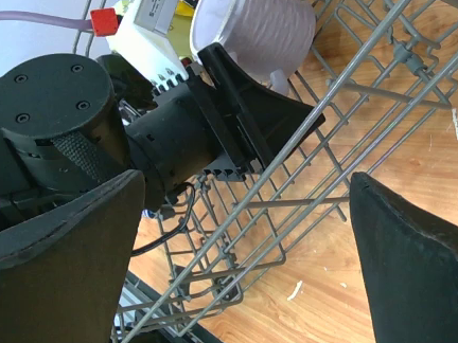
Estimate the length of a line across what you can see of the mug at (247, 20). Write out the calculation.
Physical size ≈ 12.0 cm
Edges: (199, 1), (310, 45)
Size in the image = sqrt((310 - 199)^2 + (45 - 1)^2) = 119 px
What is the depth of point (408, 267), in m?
0.09
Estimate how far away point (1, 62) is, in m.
0.80
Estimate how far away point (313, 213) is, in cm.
43.8
